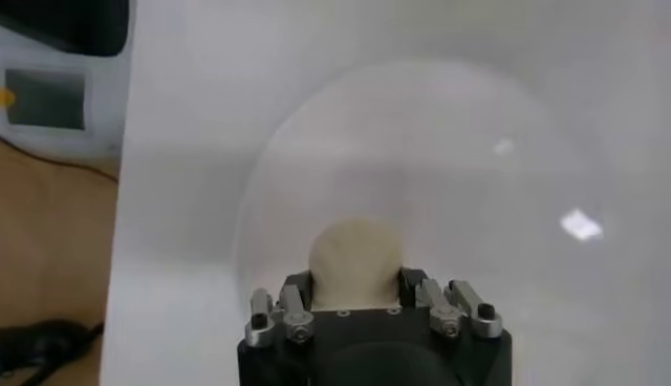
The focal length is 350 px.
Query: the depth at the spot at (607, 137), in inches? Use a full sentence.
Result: The estimated depth of the spot at (607, 137) from the camera is 13.0 in.
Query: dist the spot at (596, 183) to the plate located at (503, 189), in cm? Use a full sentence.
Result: The direct distance between the spot at (596, 183) and the plate located at (503, 189) works out to 9.6 cm.
